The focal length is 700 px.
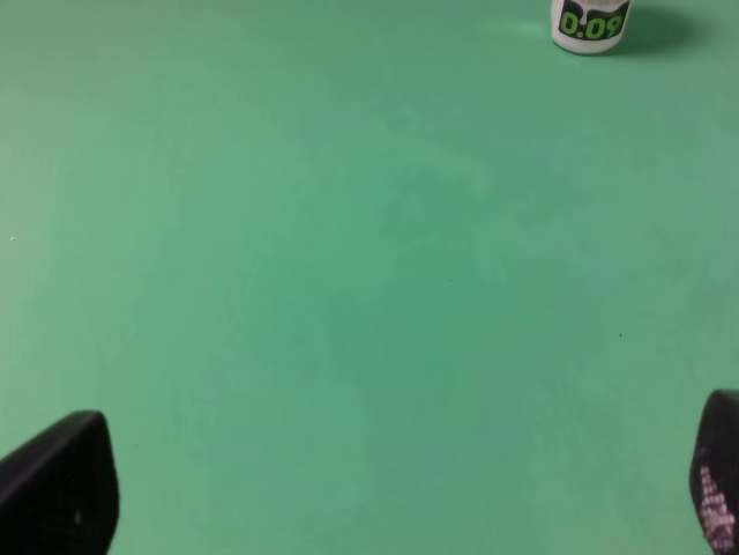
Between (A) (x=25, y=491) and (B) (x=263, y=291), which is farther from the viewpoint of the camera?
(B) (x=263, y=291)

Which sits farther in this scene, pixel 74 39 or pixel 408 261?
pixel 74 39

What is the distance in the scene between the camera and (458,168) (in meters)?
0.429

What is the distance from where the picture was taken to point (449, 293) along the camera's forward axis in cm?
37.3

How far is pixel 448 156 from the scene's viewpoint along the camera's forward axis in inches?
17.15

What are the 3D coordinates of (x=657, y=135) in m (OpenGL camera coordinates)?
(0.178, 0.084, -0.435)

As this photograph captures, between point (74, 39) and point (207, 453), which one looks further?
point (74, 39)

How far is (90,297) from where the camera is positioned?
387mm

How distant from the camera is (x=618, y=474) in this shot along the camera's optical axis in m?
0.309

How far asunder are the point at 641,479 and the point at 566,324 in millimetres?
83

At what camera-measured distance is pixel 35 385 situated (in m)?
0.355

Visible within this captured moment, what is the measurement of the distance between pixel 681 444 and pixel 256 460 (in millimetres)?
191

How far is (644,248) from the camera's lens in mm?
383

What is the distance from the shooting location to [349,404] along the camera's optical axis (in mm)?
337

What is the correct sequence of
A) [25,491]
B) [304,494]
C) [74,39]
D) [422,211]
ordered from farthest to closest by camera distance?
[74,39] → [422,211] → [304,494] → [25,491]

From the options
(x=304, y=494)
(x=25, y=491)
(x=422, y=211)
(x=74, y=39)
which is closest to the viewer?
(x=25, y=491)

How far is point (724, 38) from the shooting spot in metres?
0.489

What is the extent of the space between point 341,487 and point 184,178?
22.5cm

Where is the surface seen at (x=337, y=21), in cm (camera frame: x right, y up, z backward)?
(-2.3, 19.0, -53.3)

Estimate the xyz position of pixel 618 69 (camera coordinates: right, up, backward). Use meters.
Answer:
(0.168, 0.136, -0.474)

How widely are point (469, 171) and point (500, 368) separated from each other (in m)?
0.136

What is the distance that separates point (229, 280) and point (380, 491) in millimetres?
146
